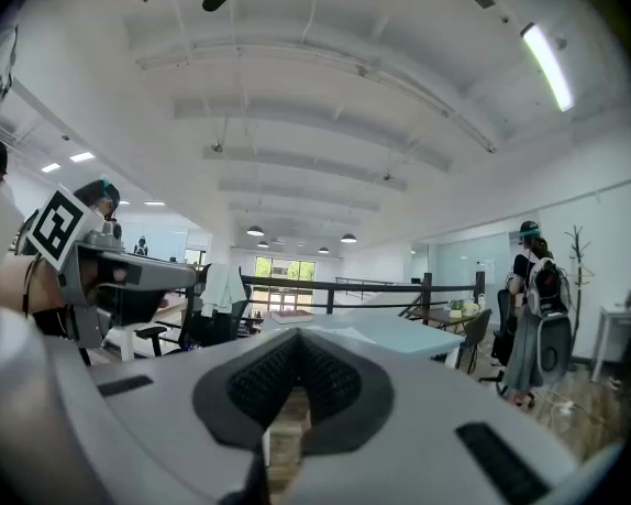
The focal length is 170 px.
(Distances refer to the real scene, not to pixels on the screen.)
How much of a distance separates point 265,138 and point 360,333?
13.165 ft

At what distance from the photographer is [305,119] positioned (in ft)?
8.092

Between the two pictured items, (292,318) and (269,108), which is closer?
(292,318)

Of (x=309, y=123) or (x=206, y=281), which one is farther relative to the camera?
(x=309, y=123)

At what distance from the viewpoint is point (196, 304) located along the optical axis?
1.085 metres

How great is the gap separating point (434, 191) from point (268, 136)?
4.493 metres

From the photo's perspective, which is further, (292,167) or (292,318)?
(292,167)

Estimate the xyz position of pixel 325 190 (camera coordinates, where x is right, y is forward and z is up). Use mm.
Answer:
(366, 5446, 2090)

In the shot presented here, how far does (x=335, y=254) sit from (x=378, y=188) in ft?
11.741

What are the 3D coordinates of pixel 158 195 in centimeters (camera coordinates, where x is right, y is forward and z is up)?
(-309.2, 240.8, 113.4)

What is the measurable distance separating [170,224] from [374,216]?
760.2 centimetres

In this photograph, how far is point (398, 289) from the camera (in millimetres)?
1863

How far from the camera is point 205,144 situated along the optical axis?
3.015 meters

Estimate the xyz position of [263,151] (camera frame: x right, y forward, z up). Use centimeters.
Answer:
(-126.8, 360.9, 250.8)

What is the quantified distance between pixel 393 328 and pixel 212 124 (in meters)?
4.008

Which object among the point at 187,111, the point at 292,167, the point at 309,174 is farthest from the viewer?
the point at 309,174

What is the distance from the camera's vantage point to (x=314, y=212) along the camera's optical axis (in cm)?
673.4

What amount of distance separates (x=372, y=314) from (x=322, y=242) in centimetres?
612.9

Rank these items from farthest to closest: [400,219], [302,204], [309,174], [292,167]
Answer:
[302,204] → [400,219] → [309,174] → [292,167]

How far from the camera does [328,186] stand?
515.3cm

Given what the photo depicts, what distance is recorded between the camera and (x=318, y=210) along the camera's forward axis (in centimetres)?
658.3

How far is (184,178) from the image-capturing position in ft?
9.982

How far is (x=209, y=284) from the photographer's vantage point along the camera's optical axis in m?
1.155
